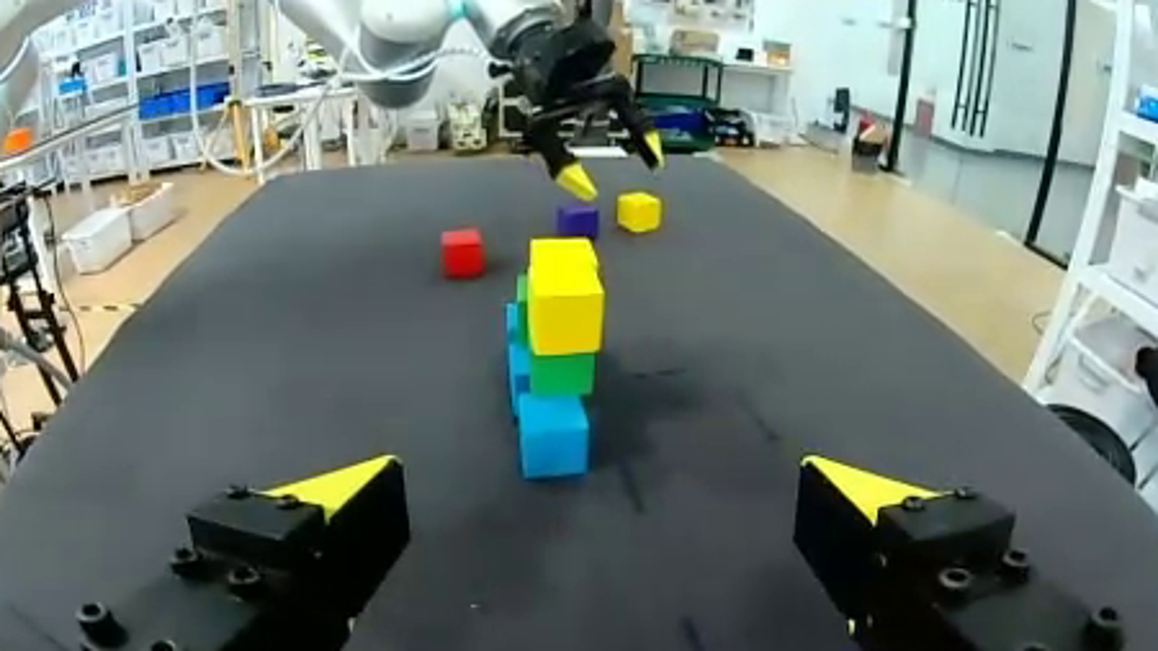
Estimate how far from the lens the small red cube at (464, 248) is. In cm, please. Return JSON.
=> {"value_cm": 42.1}
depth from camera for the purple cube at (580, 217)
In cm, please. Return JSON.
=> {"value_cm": 49.7}
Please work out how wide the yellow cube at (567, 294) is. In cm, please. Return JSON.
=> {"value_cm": 3.2}
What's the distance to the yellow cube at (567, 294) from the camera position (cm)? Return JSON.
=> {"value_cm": 22.6}
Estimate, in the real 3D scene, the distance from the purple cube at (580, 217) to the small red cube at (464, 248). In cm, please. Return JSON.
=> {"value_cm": 12.0}
